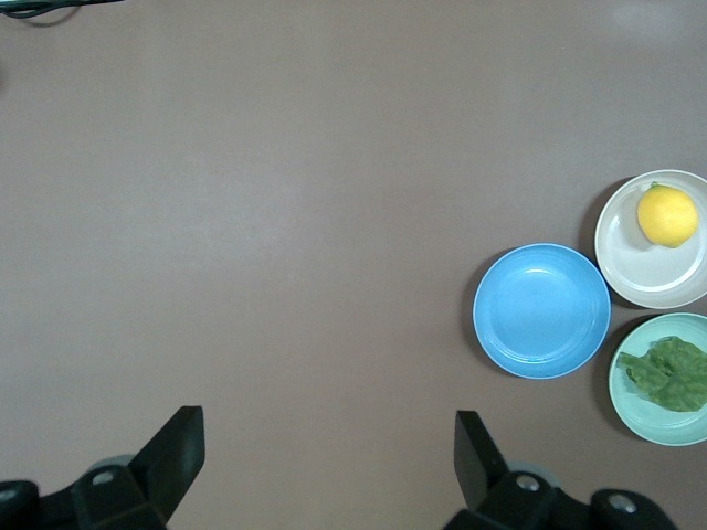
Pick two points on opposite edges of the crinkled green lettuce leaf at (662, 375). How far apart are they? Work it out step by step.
True span ≈ 10.0 cm
Edge pixels: (662, 339), (662, 406)
Span in the image = 406 - 339 = 67 px
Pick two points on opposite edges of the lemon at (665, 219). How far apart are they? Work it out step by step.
True span ≈ 7.6 cm
Edge pixels: (658, 244), (676, 189)
Span in the image = sqrt((676 - 658)^2 + (244 - 189)^2) = 58 px
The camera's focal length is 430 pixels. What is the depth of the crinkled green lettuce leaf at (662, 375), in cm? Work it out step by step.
Distance = focal length * true span / span in the image = 430 * 10.0 / 67 = 64.2 cm
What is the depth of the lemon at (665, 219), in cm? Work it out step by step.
Distance = focal length * true span / span in the image = 430 * 7.6 / 58 = 56.3 cm
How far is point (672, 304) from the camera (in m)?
0.611
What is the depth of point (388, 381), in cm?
65.3
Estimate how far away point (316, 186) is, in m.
0.635
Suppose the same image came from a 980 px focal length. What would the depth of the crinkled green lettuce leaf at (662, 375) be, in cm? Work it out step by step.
Distance = focal length * true span / span in the image = 980 * 10.0 / 67 = 146.3 cm
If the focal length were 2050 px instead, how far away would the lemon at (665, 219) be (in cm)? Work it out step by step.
Distance = focal length * true span / span in the image = 2050 * 7.6 / 58 = 268.6 cm
